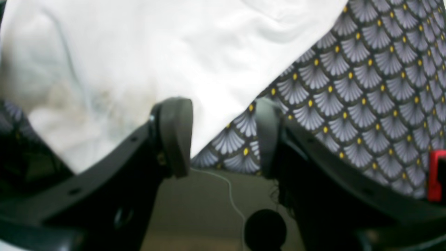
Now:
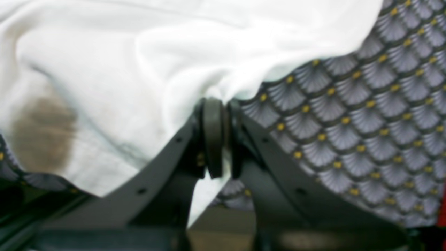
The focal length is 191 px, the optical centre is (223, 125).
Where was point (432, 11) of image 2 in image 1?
out of view
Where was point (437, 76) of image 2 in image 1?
[411, 54]
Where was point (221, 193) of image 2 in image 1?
[221, 152]
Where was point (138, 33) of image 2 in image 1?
out of view
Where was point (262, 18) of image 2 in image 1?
out of view
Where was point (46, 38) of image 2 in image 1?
out of view
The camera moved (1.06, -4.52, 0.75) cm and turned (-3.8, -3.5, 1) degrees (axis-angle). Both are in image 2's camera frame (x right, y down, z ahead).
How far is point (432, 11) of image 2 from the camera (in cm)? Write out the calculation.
Same point in image 1: out of view, so can't triangulate
Estimated depth ≈ 16.6 cm
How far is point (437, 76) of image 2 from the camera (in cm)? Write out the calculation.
Same point in image 1: (411, 54)
Lens distortion: too large to triangulate
Estimated depth ≈ 17.2 cm
